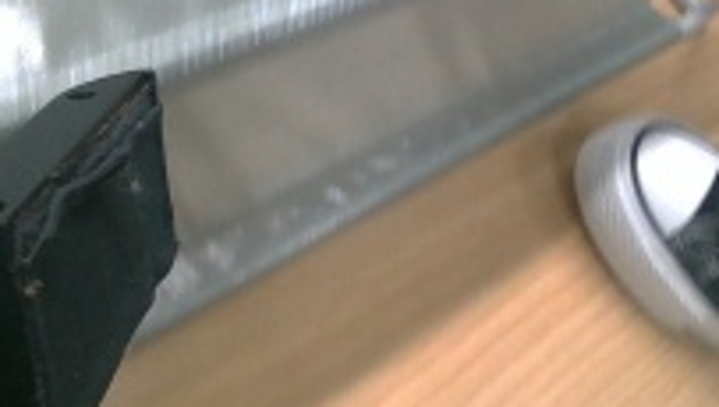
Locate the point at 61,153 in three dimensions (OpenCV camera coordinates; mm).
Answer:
(-30, -5, 79)

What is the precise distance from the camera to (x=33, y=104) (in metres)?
0.113

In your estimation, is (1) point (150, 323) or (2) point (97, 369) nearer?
(2) point (97, 369)

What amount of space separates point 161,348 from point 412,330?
100 millimetres

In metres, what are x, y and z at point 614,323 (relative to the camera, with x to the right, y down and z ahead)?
(0.117, 0.055, 0.352)

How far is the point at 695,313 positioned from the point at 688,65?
16.6cm

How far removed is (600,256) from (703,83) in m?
0.142

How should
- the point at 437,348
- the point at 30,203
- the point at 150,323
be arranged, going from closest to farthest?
the point at 30,203
the point at 150,323
the point at 437,348

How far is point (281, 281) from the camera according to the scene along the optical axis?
12.44 inches

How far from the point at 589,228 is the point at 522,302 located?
0.155 ft

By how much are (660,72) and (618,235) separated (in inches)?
5.25

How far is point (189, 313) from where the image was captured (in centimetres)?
30.0

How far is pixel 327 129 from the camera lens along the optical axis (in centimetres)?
34.6

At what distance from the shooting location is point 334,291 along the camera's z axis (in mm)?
321

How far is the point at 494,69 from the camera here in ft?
1.270

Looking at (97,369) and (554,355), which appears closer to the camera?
(97,369)

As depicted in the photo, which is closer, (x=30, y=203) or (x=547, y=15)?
(x=30, y=203)

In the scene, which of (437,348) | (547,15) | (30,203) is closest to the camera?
(30,203)

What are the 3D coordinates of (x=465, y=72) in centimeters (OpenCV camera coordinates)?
(5.4, -6.6, 38.1)

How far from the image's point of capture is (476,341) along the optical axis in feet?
1.085

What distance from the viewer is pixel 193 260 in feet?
1.004

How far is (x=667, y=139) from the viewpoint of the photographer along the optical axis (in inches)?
13.39

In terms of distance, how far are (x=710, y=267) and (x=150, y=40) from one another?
278mm
